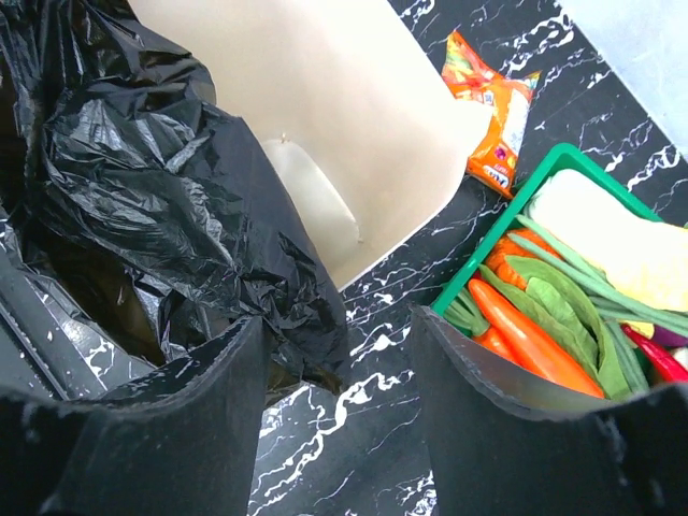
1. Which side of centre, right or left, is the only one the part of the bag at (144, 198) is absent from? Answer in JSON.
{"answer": "right"}
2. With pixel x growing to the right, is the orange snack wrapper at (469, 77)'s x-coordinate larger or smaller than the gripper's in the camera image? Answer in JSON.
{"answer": "larger"}
